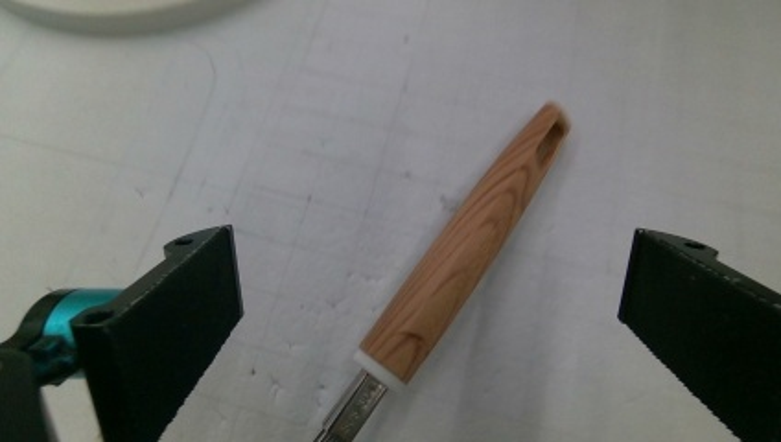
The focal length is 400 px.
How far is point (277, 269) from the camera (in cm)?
15.1
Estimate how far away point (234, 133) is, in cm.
17.0
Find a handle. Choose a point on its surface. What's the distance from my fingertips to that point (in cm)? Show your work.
Where the fingertips would meet: at (424, 247), depth ≈ 11.4 cm
Handle: at (470, 249), depth ≈ 13.3 cm
Forward = object depth - fingertip depth = 13.3 - 11.4 = 1.9 cm
Right of the fingertips ≈ 1.7 cm
Down from the fingertips ≈ 0.2 cm
Total distance = √(forward² + right² + down²) = √(1.9² + 1.7² + 0.2²) = 2.6 cm
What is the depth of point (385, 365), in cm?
11.9
